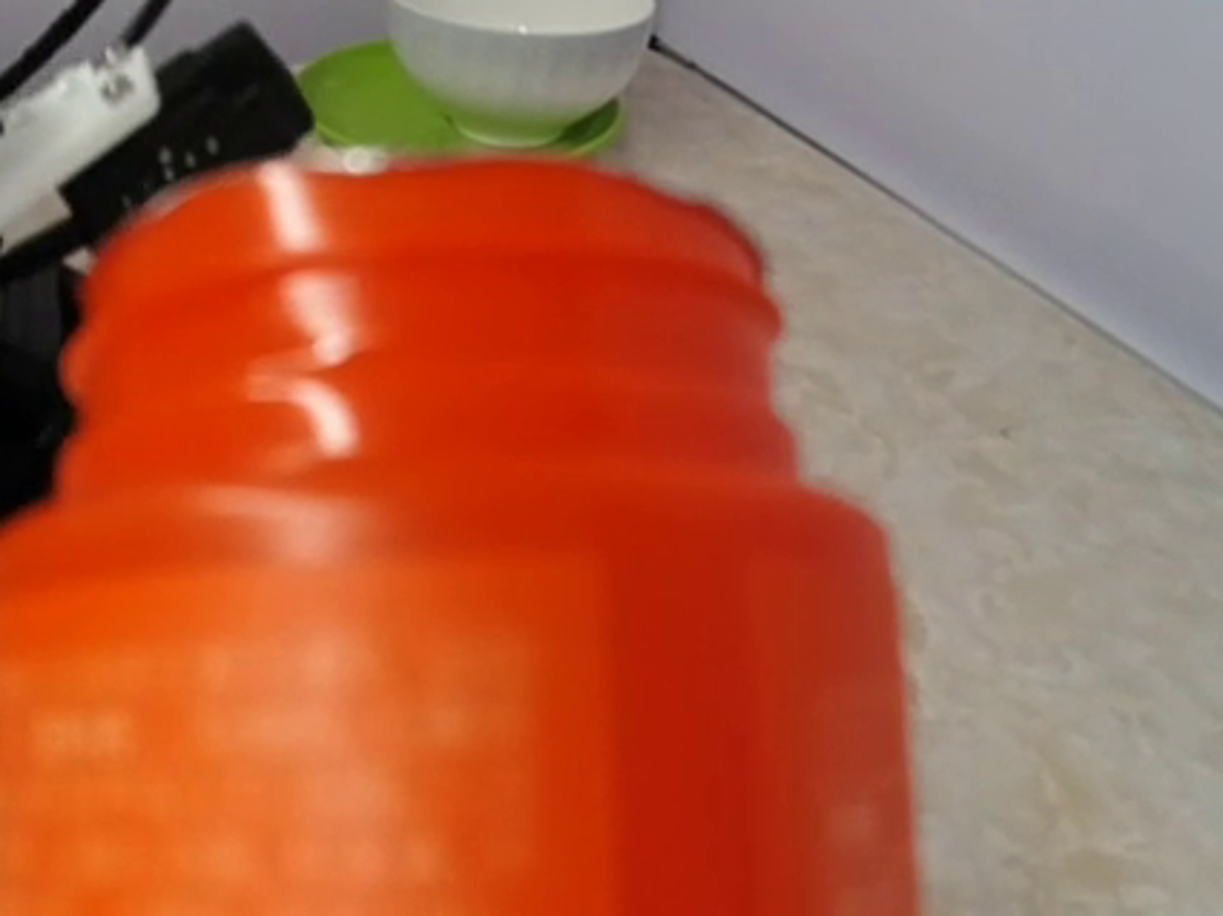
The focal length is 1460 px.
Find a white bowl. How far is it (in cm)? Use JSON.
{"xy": [521, 41], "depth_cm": 58.8}
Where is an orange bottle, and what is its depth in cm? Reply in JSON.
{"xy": [437, 696], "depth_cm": 5.6}
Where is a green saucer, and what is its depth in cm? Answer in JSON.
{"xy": [368, 104], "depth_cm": 67.9}
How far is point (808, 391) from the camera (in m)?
0.509
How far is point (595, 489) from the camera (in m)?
0.060
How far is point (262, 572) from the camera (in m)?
0.059
